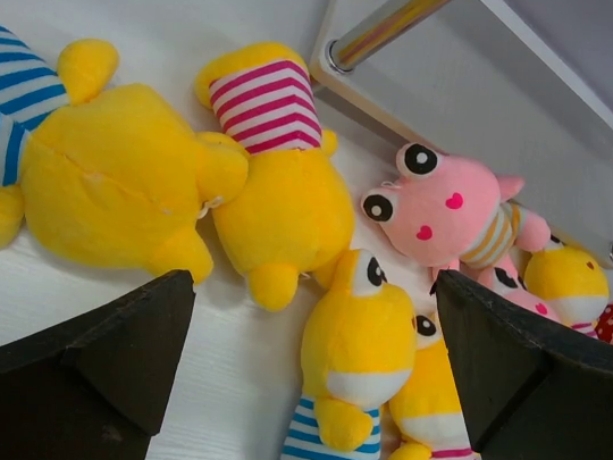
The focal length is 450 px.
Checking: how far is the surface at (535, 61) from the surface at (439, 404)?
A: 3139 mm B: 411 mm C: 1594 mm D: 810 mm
B: 411 mm
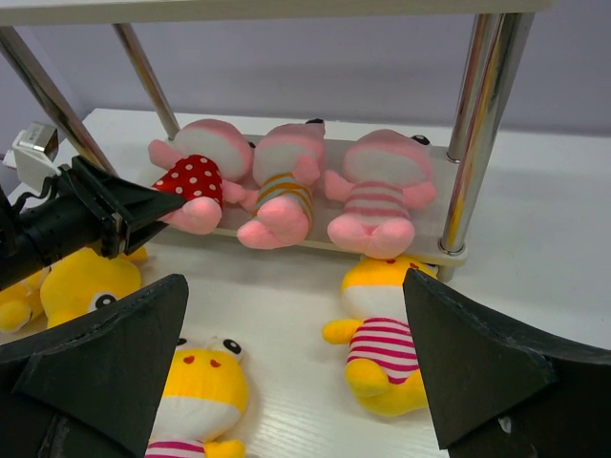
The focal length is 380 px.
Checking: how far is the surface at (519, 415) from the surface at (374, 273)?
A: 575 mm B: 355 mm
B: 355 mm
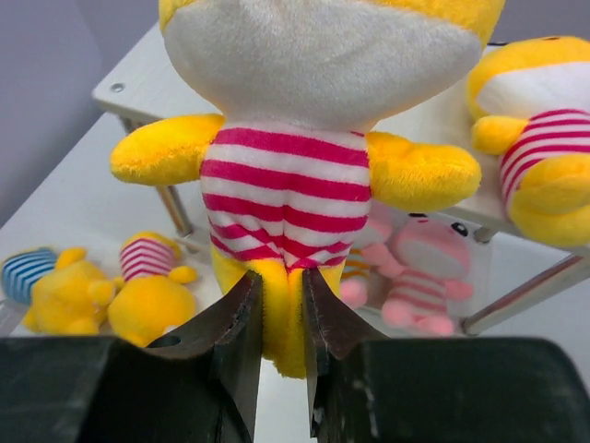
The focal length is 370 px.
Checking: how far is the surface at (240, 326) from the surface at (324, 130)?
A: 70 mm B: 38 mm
A: 70 mm
